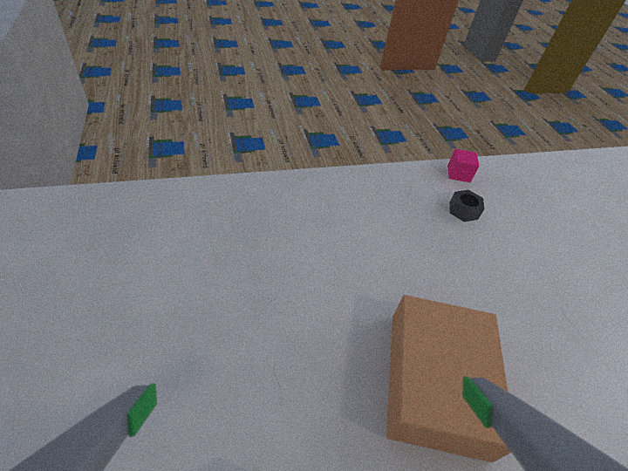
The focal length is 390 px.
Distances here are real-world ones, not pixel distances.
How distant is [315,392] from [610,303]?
0.796 feet

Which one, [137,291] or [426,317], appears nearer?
[426,317]

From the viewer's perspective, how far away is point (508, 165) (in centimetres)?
41.4

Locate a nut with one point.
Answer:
(464, 210)

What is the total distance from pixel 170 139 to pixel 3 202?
1676 millimetres

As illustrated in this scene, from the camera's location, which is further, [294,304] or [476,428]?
[294,304]

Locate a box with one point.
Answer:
(436, 377)

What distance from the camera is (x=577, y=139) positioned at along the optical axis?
7.443ft

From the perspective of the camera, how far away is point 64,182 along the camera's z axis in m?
1.570

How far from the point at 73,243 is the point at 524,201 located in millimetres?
389

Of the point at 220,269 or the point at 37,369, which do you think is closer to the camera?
the point at 37,369

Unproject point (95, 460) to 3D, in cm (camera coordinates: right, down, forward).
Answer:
(-5.6, 5.7, 10.0)

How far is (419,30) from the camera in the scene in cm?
245.5

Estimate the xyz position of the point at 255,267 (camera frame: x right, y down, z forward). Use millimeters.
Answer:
(-43, 23, 291)

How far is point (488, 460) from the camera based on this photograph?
8.50 inches

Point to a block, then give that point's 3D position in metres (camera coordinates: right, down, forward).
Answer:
(463, 166), at (0.142, -0.066, 0.374)

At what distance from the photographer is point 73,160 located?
1661mm

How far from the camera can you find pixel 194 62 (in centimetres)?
239.3

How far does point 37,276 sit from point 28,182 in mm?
1583

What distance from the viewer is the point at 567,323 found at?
287 mm
